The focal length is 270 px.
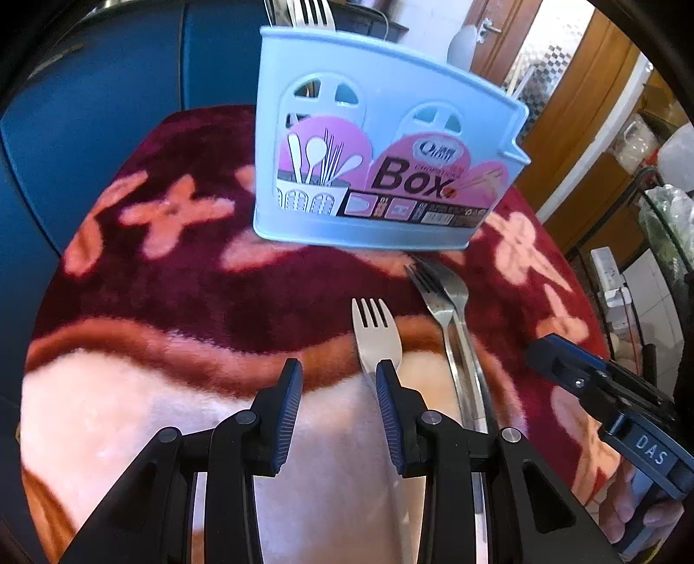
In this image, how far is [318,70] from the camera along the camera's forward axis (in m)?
0.090

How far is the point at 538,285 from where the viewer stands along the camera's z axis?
0.733 feet

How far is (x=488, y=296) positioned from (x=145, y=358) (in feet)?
0.789

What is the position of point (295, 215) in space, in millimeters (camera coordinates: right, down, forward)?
(-31, -54, 169)

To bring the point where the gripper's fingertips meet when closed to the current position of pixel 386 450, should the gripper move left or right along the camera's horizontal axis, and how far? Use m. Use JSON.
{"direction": "right", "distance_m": 0.023}

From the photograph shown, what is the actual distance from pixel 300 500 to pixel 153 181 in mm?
276

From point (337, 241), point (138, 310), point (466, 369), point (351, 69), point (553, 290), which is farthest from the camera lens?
point (553, 290)

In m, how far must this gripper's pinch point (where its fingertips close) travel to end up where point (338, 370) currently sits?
0.008

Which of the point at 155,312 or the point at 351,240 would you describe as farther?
the point at 351,240

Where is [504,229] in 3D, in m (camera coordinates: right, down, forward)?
(0.188, -0.079, 0.263)

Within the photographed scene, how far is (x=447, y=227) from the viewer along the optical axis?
0.643ft

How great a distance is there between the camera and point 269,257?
17.1 cm

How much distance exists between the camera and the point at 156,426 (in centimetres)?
9.8

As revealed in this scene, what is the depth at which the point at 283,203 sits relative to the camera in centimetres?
16.1

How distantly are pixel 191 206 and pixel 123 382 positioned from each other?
14.5 centimetres

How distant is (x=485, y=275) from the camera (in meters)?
0.208

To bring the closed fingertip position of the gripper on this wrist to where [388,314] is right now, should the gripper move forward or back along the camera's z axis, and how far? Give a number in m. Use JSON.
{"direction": "forward", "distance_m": 0.025}

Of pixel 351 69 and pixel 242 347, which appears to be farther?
pixel 242 347

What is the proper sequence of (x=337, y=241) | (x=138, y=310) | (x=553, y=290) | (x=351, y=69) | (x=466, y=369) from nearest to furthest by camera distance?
(x=351, y=69) → (x=138, y=310) → (x=466, y=369) → (x=337, y=241) → (x=553, y=290)

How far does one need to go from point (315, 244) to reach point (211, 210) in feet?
0.295

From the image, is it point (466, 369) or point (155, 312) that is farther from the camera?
point (466, 369)

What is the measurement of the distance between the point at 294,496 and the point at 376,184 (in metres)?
0.174

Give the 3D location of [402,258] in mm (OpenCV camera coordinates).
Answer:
(46, -29, 196)

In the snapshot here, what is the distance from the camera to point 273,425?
78 millimetres

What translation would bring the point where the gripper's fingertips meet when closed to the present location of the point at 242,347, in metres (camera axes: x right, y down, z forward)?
(-0.052, -0.009, 0.002)

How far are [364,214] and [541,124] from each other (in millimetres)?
1519

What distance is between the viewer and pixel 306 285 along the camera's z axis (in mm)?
163
